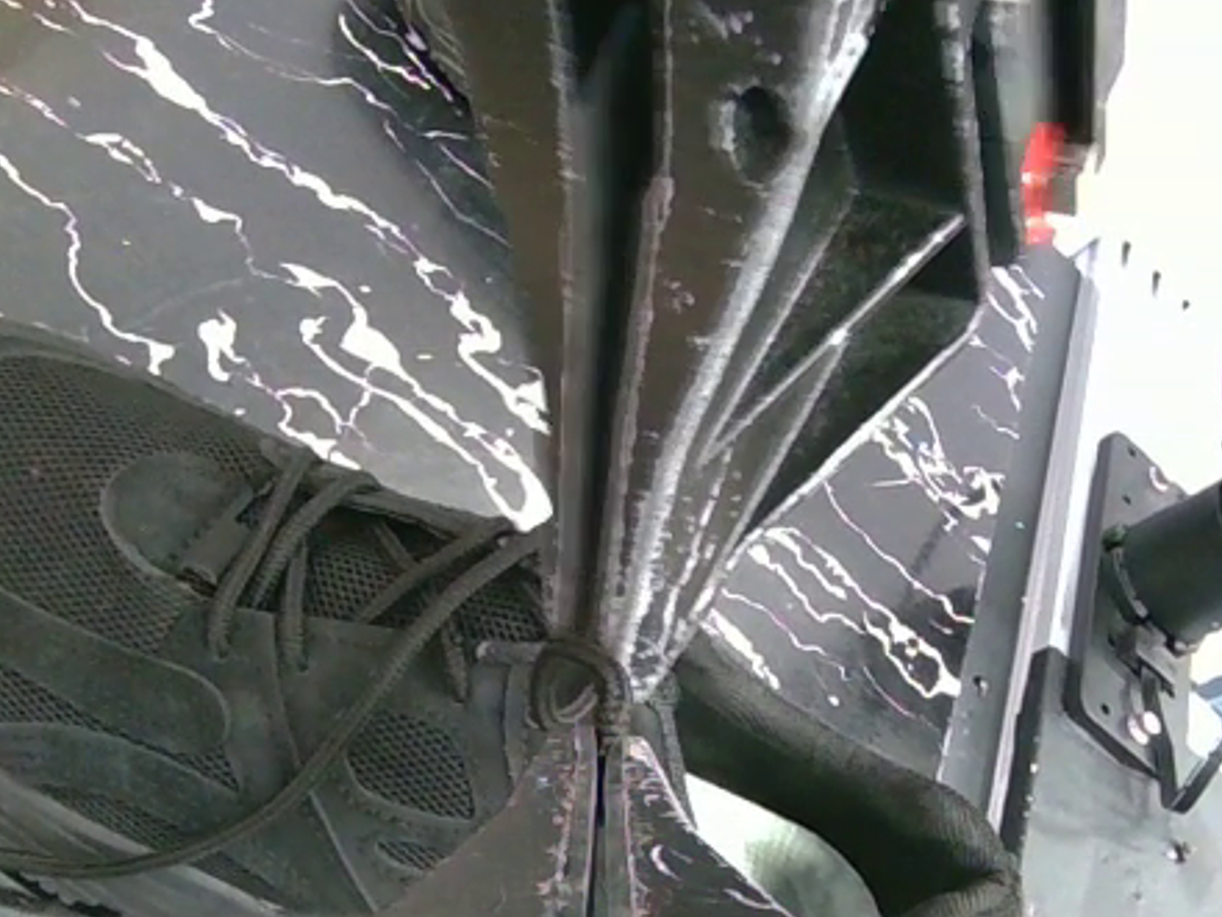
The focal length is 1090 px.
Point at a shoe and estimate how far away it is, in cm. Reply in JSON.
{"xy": [154, 637], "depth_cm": 20.5}
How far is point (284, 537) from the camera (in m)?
0.209
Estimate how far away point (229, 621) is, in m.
0.204
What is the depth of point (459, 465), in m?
0.345
